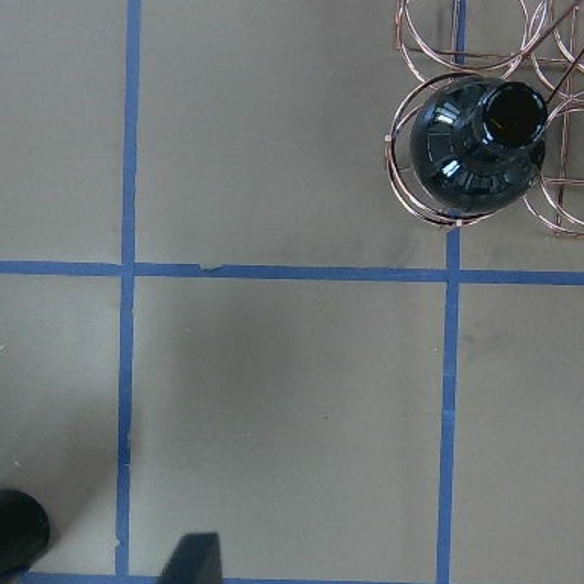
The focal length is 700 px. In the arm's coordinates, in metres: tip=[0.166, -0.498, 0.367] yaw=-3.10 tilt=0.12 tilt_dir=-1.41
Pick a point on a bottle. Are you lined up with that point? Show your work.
Bottle: pixel (498, 126)
Going straight down, the gripper lands at: (403, 378)
Offset right in the picture ~ 0.035 m
Offset up in the picture ~ 0.124 m
Picture right, in the arm's axes = (cos(yaw), sin(yaw)) = (cos(-3.10), sin(-3.10)) = (-0.999, -0.042)
Picture up, in the arm's axes = (-sin(yaw), cos(yaw)) = (0.042, -0.999)
Move = offset right * picture right + offset up * picture up = 0.035 * (-0.999, -0.042) + 0.124 * (0.042, -0.999) = (-0.030, -0.125) m
New position = tip + move = (0.166, -0.498) + (-0.030, -0.125) = (0.136, -0.623) m
Length of the move = sqrt((-0.030)**2 + (-0.125)**2) = 0.129 m
Lined up (within 0.02 m)? 0.129 >= 0.02, so no
